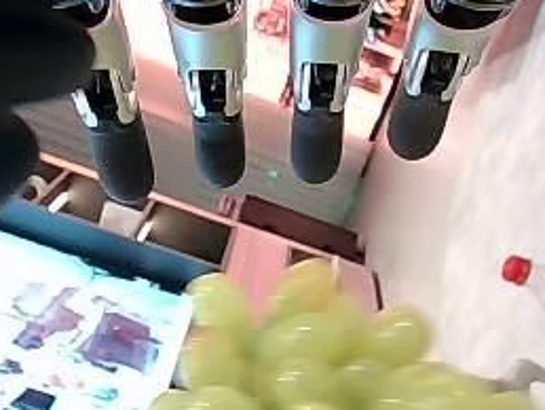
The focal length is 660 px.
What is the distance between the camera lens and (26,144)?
62 mm

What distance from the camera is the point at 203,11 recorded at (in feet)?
0.397

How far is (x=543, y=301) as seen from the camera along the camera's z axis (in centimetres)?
65.0

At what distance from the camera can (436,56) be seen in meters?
0.156

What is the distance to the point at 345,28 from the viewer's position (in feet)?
0.454

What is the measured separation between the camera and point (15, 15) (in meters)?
0.057

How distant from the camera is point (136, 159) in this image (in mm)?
169

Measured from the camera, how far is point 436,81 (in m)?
0.166

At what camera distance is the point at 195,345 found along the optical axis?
0.657ft
